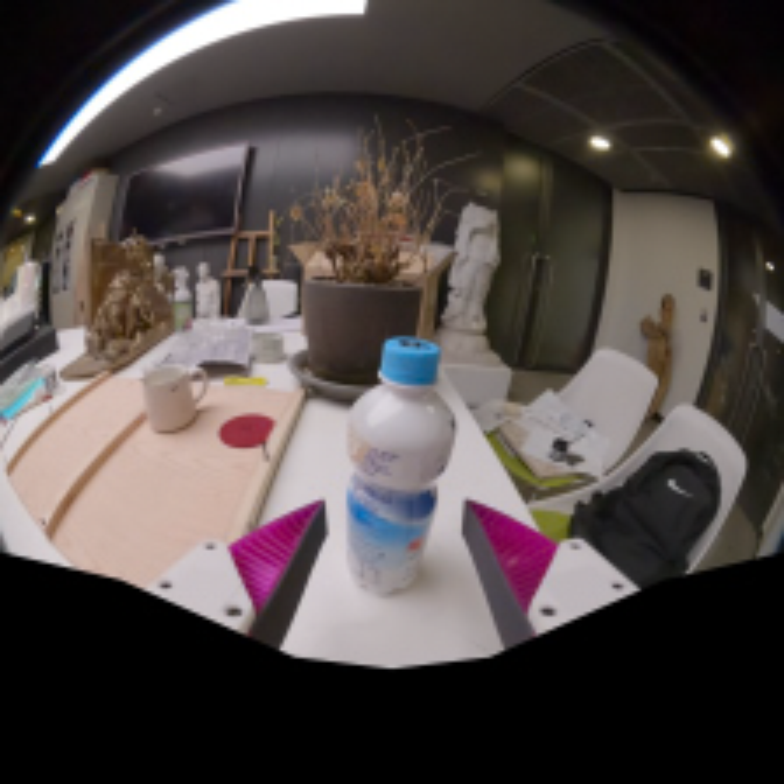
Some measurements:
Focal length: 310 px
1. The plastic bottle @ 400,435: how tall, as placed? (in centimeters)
It's 20.4 centimetres tall.
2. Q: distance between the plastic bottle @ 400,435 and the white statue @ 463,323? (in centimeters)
227.2 centimetres
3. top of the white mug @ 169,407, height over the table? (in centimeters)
Its top is 7.6 centimetres up.
